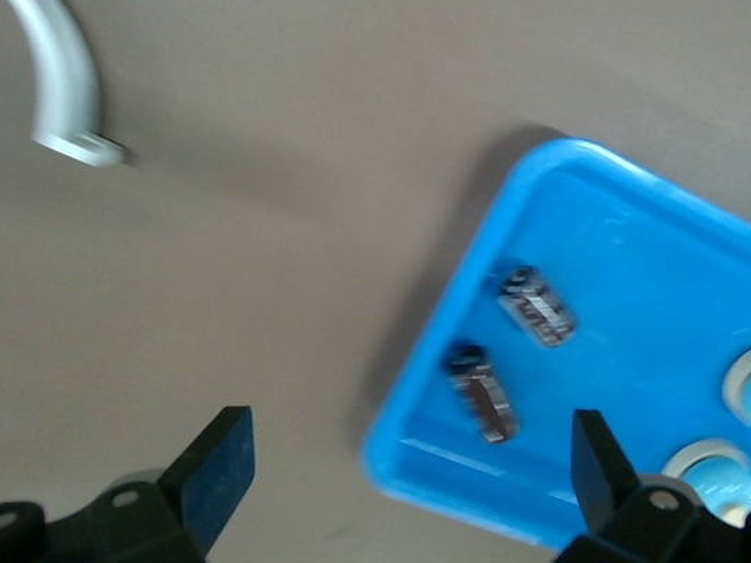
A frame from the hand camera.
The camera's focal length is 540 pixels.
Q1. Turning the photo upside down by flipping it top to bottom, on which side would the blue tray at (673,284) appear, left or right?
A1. right

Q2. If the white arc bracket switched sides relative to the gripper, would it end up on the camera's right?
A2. yes

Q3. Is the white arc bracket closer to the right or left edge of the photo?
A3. left

